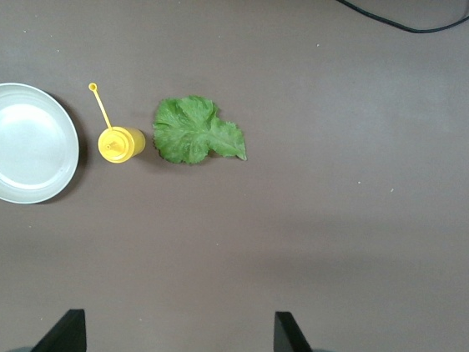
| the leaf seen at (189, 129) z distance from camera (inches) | 22 |
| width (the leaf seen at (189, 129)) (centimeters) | 14 |
